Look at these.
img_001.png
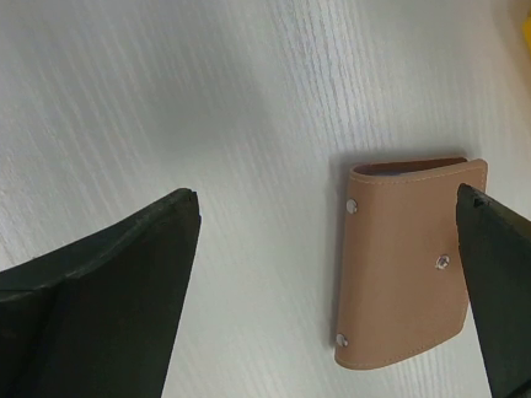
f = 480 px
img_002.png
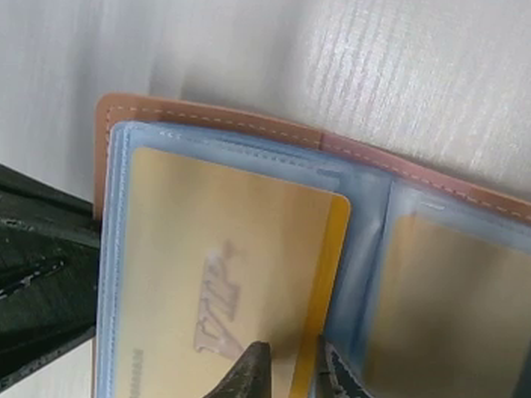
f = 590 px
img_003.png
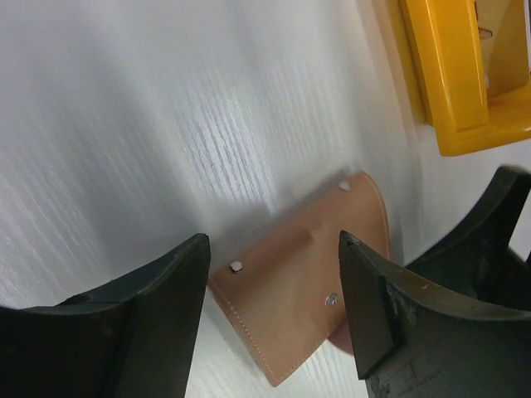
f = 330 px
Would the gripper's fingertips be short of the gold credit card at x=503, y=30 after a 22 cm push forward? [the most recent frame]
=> No
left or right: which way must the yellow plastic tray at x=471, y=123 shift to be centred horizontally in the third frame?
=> Left
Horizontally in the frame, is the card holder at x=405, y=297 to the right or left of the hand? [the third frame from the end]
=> Right
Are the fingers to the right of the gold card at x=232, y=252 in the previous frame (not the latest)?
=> Yes
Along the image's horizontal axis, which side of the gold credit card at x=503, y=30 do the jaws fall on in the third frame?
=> Left
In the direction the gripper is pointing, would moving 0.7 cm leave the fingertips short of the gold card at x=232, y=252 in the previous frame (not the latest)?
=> Yes
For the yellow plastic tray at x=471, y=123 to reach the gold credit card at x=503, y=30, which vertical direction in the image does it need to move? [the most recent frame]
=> Up
